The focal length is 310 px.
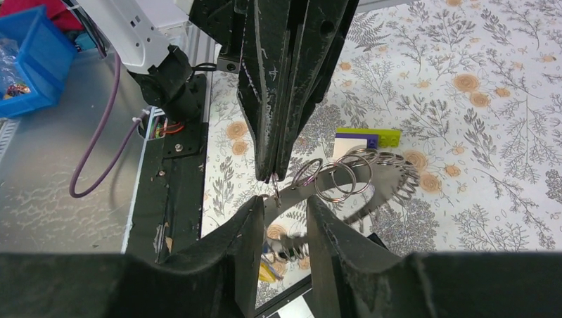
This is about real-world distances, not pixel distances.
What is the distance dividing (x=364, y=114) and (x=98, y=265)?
51.9cm

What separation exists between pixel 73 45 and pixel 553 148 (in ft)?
3.402

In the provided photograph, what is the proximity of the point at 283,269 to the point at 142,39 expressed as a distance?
375 mm

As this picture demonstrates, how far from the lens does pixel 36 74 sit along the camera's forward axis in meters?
0.653

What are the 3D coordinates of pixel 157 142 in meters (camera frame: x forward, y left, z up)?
(0.579, 0.234, 0.031)

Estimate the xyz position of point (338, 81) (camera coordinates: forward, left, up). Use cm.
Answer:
(56.7, -10.8, 14.3)

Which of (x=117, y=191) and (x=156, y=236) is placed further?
(x=117, y=191)

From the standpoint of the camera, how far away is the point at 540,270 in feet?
0.104

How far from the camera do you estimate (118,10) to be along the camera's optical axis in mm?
392

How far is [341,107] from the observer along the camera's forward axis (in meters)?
0.535

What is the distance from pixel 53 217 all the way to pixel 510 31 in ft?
2.921

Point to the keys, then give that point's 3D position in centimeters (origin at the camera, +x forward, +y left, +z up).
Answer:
[271,268], at (41.6, 1.3, -15.1)

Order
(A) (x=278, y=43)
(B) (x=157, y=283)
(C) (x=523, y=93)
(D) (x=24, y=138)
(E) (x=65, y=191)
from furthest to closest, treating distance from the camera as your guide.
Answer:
(D) (x=24, y=138) → (E) (x=65, y=191) → (C) (x=523, y=93) → (A) (x=278, y=43) → (B) (x=157, y=283)

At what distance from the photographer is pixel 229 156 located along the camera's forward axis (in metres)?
0.531

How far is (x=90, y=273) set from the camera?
33 mm

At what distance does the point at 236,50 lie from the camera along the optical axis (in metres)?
0.211

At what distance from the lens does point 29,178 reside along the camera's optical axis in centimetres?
60.5

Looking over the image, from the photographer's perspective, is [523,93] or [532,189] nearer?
[532,189]
